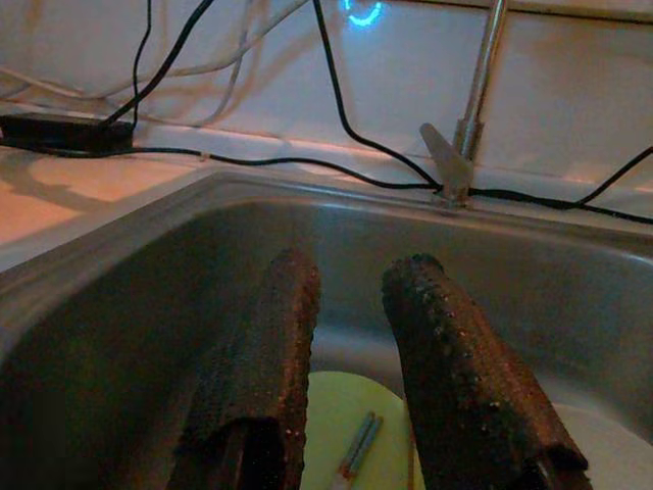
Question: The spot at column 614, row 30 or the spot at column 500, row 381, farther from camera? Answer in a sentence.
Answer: In this photo, of the spot at column 614, row 30 and the spot at column 500, row 381, the more distant one is the spot at column 614, row 30.

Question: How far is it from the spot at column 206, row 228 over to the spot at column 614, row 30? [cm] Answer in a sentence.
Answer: The distance separating the spot at column 206, row 228 and the spot at column 614, row 30 is roughly 44.1 centimeters.

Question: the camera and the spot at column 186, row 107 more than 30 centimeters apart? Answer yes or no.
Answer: yes

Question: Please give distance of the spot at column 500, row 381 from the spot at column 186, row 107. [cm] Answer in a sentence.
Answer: The spot at column 186, row 107 lies at a distance from the spot at column 500, row 381 of about 52.4 centimeters.

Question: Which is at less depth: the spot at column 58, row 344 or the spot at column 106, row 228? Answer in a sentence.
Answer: Of the spot at column 58, row 344 and the spot at column 106, row 228, the lower depth value goes to the spot at column 58, row 344.

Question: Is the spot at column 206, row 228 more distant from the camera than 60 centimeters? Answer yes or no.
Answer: no

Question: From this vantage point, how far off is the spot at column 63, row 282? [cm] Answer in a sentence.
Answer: The camera is separated from the spot at column 63, row 282 by 21.5 centimeters.

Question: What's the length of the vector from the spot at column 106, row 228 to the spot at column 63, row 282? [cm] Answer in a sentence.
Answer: The direct distance between the spot at column 106, row 228 and the spot at column 63, row 282 works out to 7.6 centimeters.

